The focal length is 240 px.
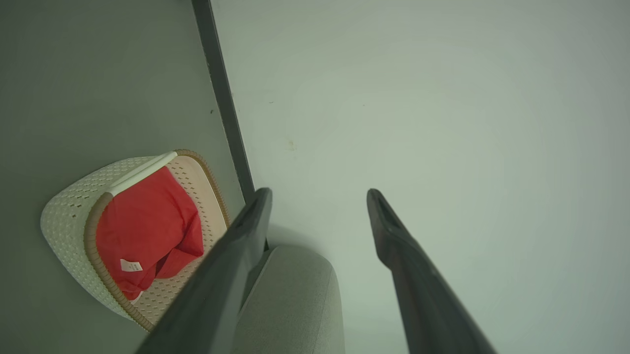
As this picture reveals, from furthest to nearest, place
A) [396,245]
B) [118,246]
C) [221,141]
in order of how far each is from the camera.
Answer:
[221,141]
[118,246]
[396,245]

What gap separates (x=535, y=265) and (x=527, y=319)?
0.253 meters

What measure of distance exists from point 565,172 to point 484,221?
0.746 feet

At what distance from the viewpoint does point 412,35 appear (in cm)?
51.4

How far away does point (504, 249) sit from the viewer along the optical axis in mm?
697

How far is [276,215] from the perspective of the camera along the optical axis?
806 mm

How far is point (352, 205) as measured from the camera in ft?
2.412

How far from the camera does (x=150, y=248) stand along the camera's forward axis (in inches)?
16.42

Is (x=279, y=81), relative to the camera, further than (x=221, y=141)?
No

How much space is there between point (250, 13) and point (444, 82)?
0.489 m

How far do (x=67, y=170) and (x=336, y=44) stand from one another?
57.7 cm

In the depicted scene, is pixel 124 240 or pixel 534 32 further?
pixel 534 32

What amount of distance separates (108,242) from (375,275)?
76.1 centimetres

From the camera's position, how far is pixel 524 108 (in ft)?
1.744

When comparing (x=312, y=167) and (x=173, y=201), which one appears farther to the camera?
(x=312, y=167)

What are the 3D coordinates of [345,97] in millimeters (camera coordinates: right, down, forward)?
(74, -234, 599)

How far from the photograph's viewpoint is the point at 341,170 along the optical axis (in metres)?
0.690

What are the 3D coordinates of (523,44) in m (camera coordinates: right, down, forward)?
(0.444, -0.311, 0.479)

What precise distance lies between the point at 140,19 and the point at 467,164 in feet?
2.736

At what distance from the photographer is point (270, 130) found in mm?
674

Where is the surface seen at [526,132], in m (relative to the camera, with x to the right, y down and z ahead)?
(0.510, -0.139, 0.552)

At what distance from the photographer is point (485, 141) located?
0.581 metres

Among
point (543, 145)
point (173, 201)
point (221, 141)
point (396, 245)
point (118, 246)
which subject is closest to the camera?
point (396, 245)
